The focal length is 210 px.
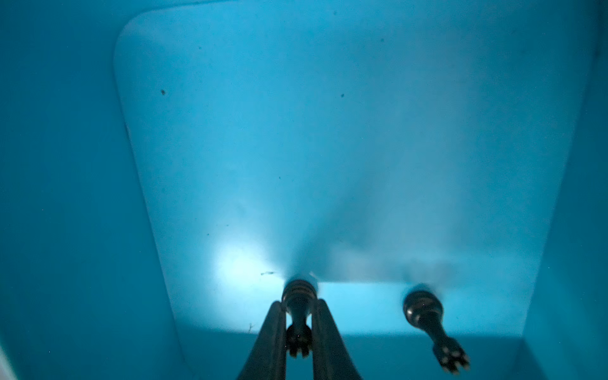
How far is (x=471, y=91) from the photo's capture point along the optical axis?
81mm

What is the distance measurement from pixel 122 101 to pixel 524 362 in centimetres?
22.1

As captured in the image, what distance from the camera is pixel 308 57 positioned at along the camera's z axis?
8.2 centimetres

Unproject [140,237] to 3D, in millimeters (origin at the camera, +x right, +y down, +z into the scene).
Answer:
(-71, 21, 97)

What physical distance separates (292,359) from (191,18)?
0.16 meters

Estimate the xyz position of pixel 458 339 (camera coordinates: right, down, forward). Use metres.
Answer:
(0.083, 0.073, 0.110)

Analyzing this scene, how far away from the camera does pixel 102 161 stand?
80mm

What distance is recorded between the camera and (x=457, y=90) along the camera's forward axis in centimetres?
8.1

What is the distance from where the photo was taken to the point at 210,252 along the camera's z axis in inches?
4.16

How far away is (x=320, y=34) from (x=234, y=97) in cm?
4.0

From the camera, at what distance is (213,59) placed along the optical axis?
0.275 feet

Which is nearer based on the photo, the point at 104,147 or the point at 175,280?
the point at 104,147

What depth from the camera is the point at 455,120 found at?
0.08 m

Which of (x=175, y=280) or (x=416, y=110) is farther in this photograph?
(x=175, y=280)

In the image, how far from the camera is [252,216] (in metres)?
0.10

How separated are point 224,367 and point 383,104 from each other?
15.5 centimetres
